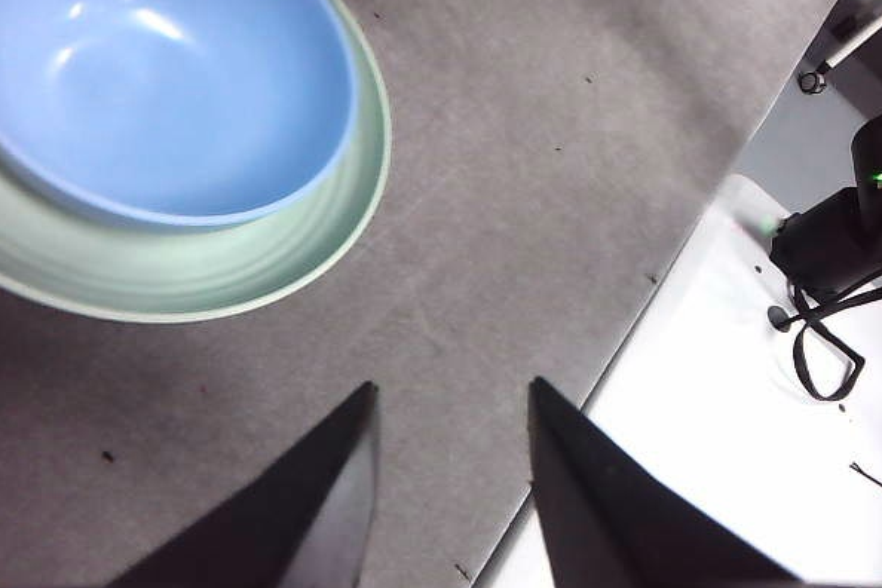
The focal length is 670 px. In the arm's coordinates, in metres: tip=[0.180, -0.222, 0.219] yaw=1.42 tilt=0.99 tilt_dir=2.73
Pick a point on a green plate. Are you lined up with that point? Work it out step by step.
Green plate: pixel (64, 260)
Going straight down, the gripper lands at: (286, 560)
Error right in the picture ≈ -0.102 m
Error up in the picture ≈ 0.089 m
Picture right, in the arm's axes = (cos(yaw), sin(yaw)) = (cos(1.42), sin(1.42)) = (0.150, 0.989)
Picture up, in the arm's axes = (-sin(yaw), cos(yaw)) = (-0.989, 0.150)
Move = error right × picture right + error up × picture up = -0.102 × (0.150, 0.989) + 0.089 × (-0.989, 0.150) = (-0.103, -0.088) m
New position = tip + move = (0.180, -0.222) + (-0.103, -0.088) = (0.077, -0.310) m
Distance to move = √((-0.103)² + (-0.088)²) = 0.135 m
Lined up (within 0.02 m)? 0.135 ≥ 0.02, so no
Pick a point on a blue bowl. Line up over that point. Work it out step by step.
Blue bowl: pixel (164, 73)
Going straight down, the gripper lands at: (286, 560)
Error right in the picture ≈ -0.088 m
Error up in the picture ≈ 0.181 m
Picture right, in the arm's axes = (cos(yaw), sin(yaw)) = (cos(1.42), sin(1.42)) = (0.150, 0.989)
Picture up, in the arm's axes = (-sin(yaw), cos(yaw)) = (-0.989, 0.150)
Move = error right × picture right + error up × picture up = -0.088 × (0.150, 0.989) + 0.181 × (-0.989, 0.150) = (-0.192, -0.060) m
New position = tip + move = (0.180, -0.222) + (-0.192, -0.060) = (-0.012, -0.282) m
Distance to move = √((-0.192)² + (-0.060)²) = 0.201 m
Lined up before moving (within 0.02 m)? 0.201 ≥ 0.02, so no
